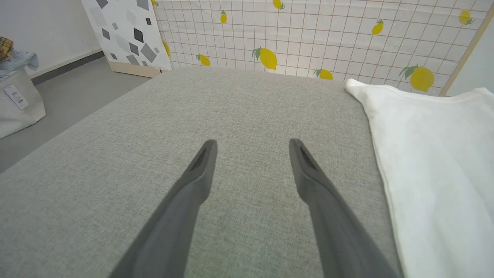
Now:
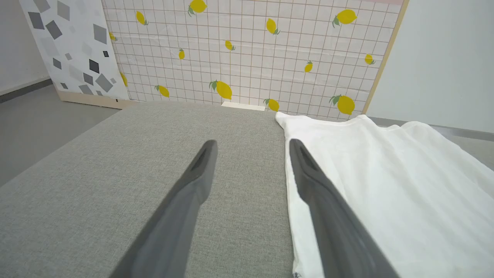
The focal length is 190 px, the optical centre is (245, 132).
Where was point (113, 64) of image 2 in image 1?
[155, 32]
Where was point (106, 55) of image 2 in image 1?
[149, 23]
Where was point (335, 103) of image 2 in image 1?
[407, 76]
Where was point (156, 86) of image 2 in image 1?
[197, 56]
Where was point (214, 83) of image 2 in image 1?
[257, 51]
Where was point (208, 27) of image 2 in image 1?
out of view
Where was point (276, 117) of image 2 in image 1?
[347, 87]
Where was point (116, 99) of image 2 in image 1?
[160, 70]
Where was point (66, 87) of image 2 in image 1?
[115, 58]
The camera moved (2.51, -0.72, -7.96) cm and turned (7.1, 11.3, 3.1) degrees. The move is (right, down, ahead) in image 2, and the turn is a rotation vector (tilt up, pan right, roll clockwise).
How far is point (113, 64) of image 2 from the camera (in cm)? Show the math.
Match in image 1: (155, 32)
Lens distortion: small
Corrected for the turn = (155, 32) rotated by (-7.1, -11.3, -3.1) degrees = (106, 56)
Disparity in y = 56 - 64 = -8 px, too small to triangulate
Depth ~ 101.3 cm
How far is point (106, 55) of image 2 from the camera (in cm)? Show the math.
Match in image 1: (149, 23)
Lens distortion: small
Corrected for the turn = (149, 23) rotated by (-7.1, -11.3, -3.1) degrees = (99, 47)
Disparity in y = 47 - 55 = -8 px, too small to triangulate
Depth ~ 99.2 cm
